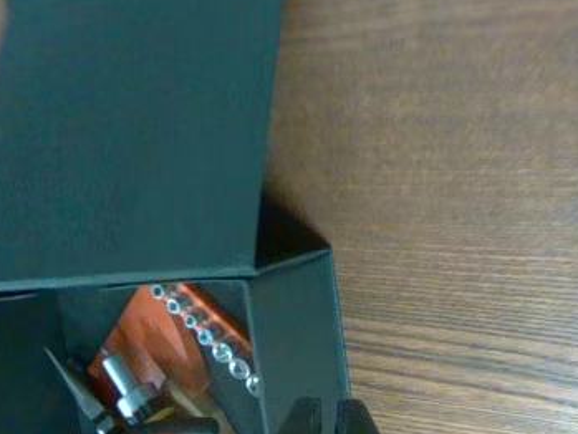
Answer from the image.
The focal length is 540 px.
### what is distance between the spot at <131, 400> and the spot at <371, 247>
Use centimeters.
Around 15.6 centimeters.

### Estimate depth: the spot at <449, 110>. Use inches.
Around 9.7 inches.

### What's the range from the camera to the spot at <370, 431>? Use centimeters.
Around 7.7 centimeters.

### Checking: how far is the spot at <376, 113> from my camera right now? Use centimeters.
Around 26.2 centimeters.

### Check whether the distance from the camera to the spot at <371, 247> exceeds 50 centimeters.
No.

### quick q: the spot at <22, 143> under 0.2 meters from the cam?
No.

